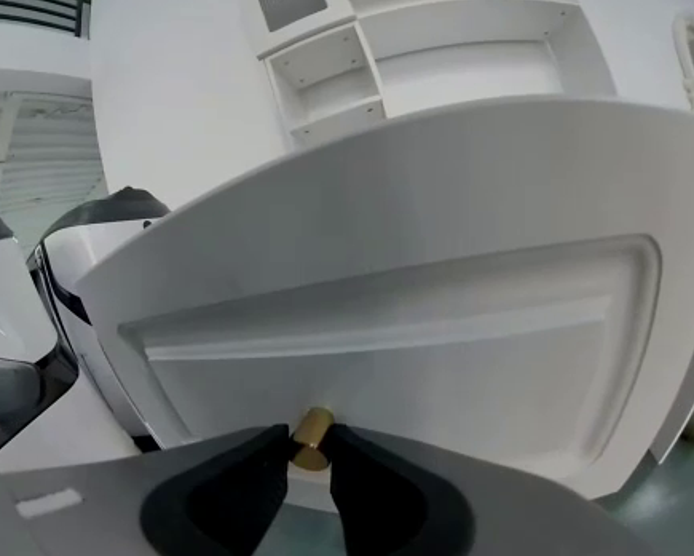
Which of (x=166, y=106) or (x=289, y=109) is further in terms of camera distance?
(x=166, y=106)

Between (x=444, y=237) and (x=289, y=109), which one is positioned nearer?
(x=444, y=237)

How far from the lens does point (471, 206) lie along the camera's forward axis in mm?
72

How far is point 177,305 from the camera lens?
100 mm

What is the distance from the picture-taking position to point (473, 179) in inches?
2.78

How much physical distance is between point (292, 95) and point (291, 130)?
227mm

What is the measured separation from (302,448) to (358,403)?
0.103 ft

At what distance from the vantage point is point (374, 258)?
82 millimetres

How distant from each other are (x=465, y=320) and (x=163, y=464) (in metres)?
0.111

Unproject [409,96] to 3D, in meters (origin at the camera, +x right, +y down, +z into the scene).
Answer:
(0.204, -0.569, 0.677)

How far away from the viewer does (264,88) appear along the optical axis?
30.43 inches

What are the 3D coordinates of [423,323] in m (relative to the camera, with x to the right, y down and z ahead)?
(0.030, 0.017, 0.090)

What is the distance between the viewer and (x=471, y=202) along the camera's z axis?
0.072 meters

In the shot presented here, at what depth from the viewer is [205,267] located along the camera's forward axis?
0.307 feet

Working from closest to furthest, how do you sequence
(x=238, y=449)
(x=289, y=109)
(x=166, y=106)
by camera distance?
1. (x=238, y=449)
2. (x=289, y=109)
3. (x=166, y=106)

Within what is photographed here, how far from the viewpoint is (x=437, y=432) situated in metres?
0.097

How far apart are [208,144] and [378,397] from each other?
1.166 m

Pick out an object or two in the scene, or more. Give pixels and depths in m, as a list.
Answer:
- brass knob (311, 436): 0.085 m
